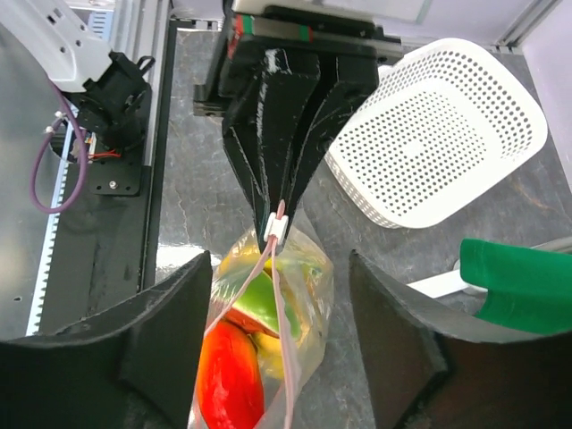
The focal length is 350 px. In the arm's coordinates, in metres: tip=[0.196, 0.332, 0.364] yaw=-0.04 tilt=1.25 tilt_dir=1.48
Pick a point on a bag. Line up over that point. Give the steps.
Bag: pixel (255, 306)
Spot straight below the gripper: (255, 305)
Offset right in the picture ≈ -0.001 m
Offset up in the picture ≈ 0.000 m
Picture right, in the arm's axes = (cos(yaw), sin(yaw)) = (cos(-0.04), sin(-0.04)) = (0.999, -0.040)
Picture up, in the arm's axes = (-sin(yaw), cos(yaw)) = (0.040, 0.999)
Move = offset right × picture right + offset up × picture up = -0.001 × (0.999, -0.040) + 0.000 × (0.040, 0.999) = (-0.001, 0.000) m
Goal = tip + move = (0.196, 0.332) + (-0.001, 0.000) = (0.195, 0.332) m
Distance to move = √((-0.001)² + 0.000²) = 0.001 m
Lined up already (within 0.02 m)? 0.001 < 0.02, so yes
